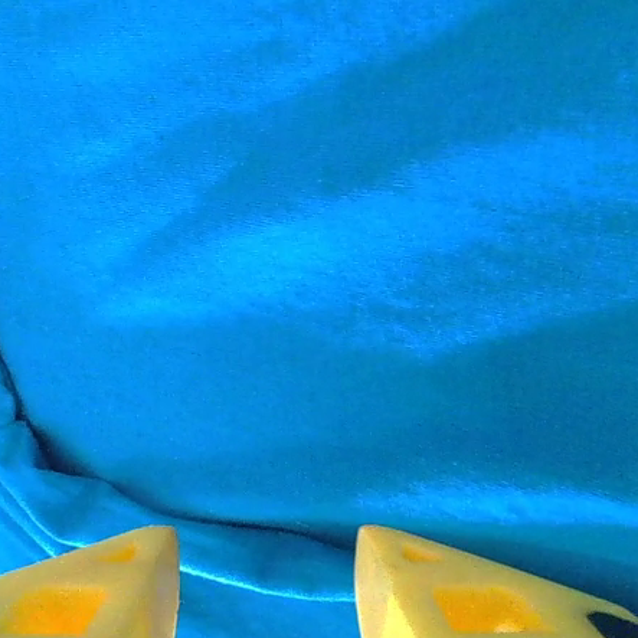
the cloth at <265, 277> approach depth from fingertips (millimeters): 42
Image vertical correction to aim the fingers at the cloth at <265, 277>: up
